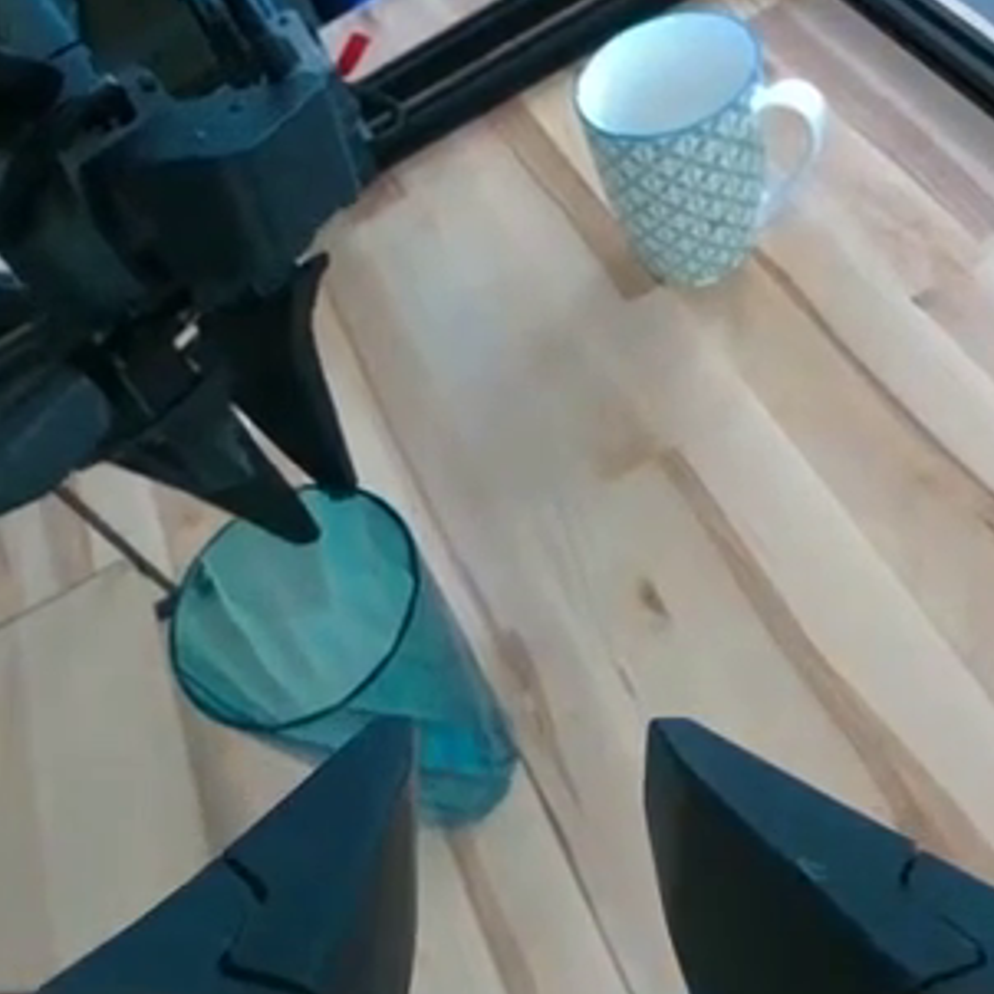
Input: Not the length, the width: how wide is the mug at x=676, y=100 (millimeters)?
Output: 116 millimeters
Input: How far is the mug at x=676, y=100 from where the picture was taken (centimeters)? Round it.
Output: 50 centimeters
